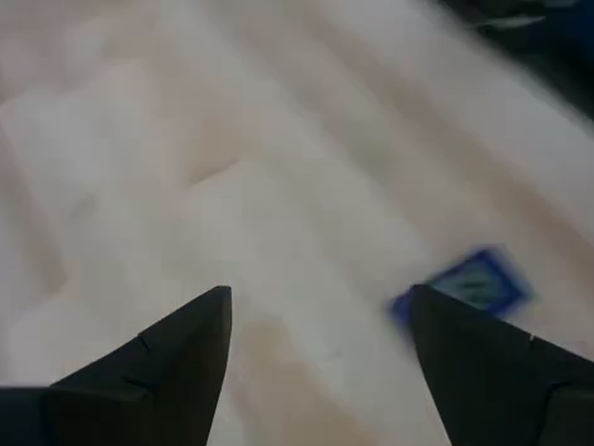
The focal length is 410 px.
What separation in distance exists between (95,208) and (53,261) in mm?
39

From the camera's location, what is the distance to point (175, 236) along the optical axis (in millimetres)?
236

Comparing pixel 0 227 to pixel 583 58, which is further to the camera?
pixel 583 58

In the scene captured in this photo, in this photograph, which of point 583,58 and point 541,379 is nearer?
point 541,379

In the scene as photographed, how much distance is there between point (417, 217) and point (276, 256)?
3.06 inches

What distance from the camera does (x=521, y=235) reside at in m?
0.21

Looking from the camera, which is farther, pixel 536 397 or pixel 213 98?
pixel 213 98

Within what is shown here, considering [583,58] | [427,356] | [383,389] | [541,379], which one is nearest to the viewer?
[541,379]

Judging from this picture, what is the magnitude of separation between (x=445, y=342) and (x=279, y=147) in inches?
7.59

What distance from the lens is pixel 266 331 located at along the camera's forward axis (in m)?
0.20

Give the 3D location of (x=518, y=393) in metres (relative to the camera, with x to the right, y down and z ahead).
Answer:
(0.035, 0.027, 0.065)

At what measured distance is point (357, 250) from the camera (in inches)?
8.39

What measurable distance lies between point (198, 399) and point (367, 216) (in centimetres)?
16.0

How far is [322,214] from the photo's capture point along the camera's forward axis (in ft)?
0.73

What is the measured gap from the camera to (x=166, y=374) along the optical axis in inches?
2.42

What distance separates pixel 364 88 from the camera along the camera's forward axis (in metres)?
0.28

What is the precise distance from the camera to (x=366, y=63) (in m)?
0.29

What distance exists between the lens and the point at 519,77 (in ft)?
0.88

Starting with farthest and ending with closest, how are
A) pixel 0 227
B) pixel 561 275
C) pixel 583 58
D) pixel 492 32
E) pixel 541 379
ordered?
pixel 492 32, pixel 583 58, pixel 0 227, pixel 561 275, pixel 541 379

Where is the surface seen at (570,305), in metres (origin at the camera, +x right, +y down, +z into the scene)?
(0.132, 0.040, 0.199)

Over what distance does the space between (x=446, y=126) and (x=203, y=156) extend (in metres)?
0.15

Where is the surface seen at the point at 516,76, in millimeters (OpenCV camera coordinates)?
(142, -95, 269)
